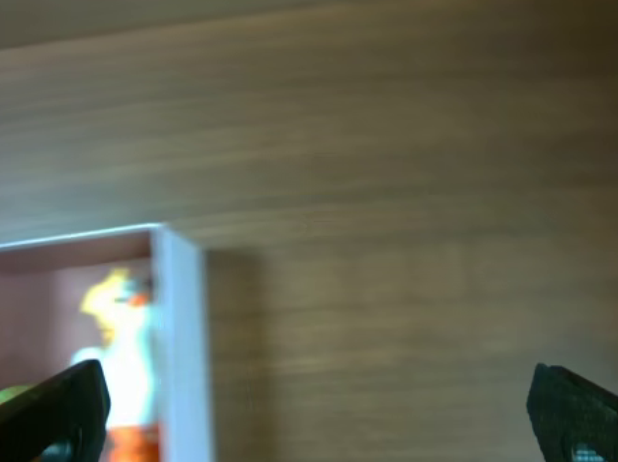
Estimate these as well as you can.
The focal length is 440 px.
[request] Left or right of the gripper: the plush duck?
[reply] left
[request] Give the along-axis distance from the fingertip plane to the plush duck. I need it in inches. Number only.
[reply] 9.1
